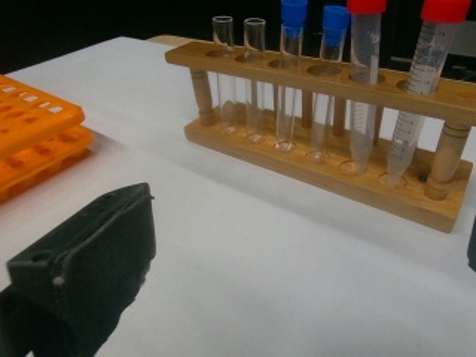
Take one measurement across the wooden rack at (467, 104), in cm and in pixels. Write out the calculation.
Real span ≈ 8.9 cm
Edge pixels: (317, 186), (337, 64)
Apparent span = sqrt((337 - 317)^2 + (186 - 64)^2) = 124 px
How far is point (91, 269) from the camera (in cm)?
6.2
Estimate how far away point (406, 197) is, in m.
0.217
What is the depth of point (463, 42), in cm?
147.5
